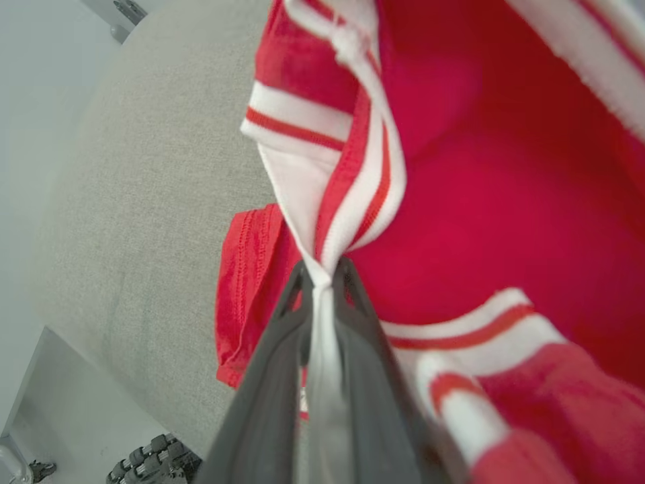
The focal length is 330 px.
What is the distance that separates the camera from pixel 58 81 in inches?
30.81

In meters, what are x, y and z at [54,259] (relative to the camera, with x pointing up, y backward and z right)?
(-0.021, -0.377, -0.319)

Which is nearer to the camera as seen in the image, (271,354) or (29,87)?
(271,354)

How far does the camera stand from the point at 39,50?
0.735 meters

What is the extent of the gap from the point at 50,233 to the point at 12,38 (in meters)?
0.646

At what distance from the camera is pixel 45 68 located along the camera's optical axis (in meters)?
0.753

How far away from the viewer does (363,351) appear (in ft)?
0.231

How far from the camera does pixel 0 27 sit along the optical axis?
2.178 ft

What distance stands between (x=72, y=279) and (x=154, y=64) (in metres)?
0.271

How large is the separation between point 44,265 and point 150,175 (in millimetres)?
210

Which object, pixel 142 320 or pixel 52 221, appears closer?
pixel 142 320

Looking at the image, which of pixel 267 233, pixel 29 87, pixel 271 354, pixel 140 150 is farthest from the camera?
pixel 29 87

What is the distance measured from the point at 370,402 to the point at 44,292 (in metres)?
0.462

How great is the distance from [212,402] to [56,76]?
0.958 m

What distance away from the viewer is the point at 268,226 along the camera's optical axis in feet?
0.645

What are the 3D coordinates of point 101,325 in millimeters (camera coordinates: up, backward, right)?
(-81, -310, -214)

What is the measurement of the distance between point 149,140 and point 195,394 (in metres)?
0.256

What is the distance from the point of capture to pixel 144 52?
1.380 feet

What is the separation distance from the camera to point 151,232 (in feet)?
0.976

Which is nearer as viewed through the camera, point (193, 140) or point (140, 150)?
point (193, 140)

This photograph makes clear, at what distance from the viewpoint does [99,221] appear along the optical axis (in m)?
0.344

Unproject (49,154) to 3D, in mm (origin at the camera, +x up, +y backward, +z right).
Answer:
(223, -798, -695)

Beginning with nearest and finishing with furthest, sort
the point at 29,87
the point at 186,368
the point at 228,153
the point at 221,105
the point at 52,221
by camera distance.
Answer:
the point at 186,368 < the point at 228,153 < the point at 221,105 < the point at 52,221 < the point at 29,87
